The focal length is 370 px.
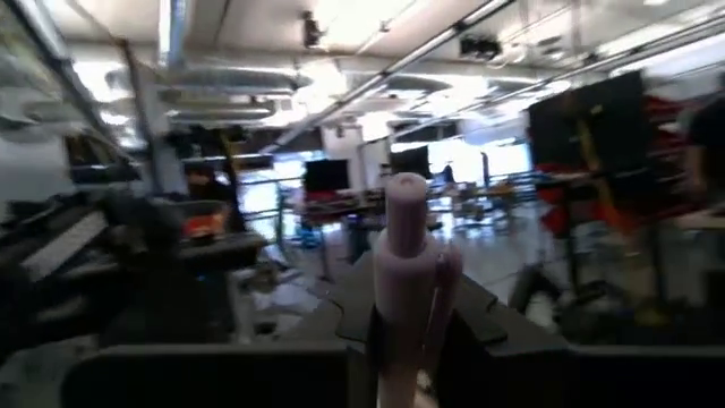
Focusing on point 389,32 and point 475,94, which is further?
point 475,94

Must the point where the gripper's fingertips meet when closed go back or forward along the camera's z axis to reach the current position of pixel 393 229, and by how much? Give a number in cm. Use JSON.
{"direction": "back", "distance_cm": 4.5}

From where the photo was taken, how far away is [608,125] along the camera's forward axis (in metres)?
2.256

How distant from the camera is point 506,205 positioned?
15.185ft

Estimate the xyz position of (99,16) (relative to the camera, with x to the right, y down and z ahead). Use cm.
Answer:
(-244.9, -172.9, 331.6)

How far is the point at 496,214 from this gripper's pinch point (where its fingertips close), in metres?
4.843

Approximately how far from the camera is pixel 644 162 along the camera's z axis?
2200mm

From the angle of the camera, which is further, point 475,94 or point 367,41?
point 475,94

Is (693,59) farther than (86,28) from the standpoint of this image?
Yes

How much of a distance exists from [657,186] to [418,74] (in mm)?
3361

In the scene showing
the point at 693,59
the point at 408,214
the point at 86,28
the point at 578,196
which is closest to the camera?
the point at 408,214

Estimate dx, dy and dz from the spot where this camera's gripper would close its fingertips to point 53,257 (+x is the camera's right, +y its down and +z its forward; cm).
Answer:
(-26.2, 2.4, 18.2)

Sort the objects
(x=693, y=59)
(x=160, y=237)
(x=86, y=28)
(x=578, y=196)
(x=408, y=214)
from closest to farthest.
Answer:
(x=408, y=214)
(x=160, y=237)
(x=578, y=196)
(x=86, y=28)
(x=693, y=59)

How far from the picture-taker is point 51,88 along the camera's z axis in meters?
3.383

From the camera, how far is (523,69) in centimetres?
515.9

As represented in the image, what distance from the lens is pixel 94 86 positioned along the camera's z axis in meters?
3.592

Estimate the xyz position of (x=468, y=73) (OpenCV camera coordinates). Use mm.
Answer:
(1413, -1839, 5075)

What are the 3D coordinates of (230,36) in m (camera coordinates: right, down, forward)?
(-1.475, -1.826, 3.942)

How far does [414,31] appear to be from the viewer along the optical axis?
4166 mm

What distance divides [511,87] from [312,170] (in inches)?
136.75

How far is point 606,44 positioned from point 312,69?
3769 millimetres

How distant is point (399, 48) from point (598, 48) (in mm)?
2597

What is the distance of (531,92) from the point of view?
16.891 ft

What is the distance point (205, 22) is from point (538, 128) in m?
3.289

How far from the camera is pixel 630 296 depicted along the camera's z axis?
7.036 ft

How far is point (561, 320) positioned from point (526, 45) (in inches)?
143.20

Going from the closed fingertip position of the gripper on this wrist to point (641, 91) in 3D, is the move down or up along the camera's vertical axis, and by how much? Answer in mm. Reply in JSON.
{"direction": "up", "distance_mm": 703}
